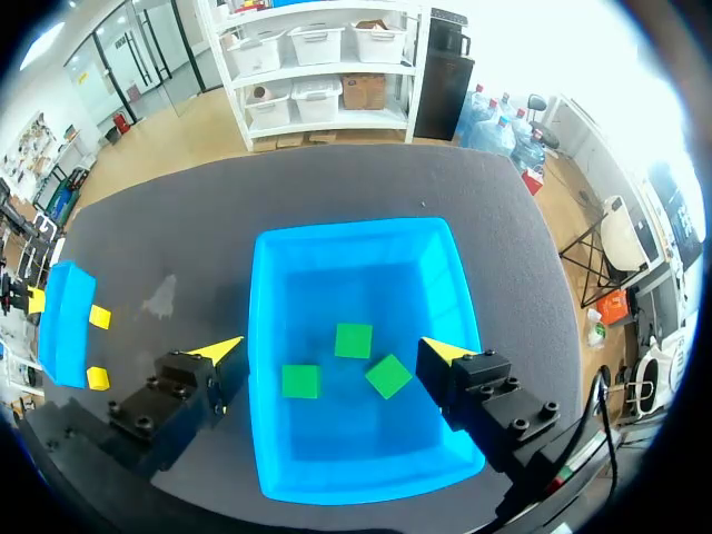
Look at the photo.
Tell me if point 303,272 is farther away than point 327,376. Answer yes or no.
Answer:
yes
Please tell me the depth of point 240,105 as seen from the camera.
Answer:
It's roughly 114.8 centimeters from the lens.
camera distance: point 320,239 less than point 302,125? Answer yes or no.
Answer:
yes
what depth is point 243,424 at
Answer:
18.4 centimeters.
Say the depth of point 378,395.
Answer:
Estimated at 19.4 centimeters.
What's the straight distance from point 243,424 over to point 240,105?
Answer:
~159.1 centimeters
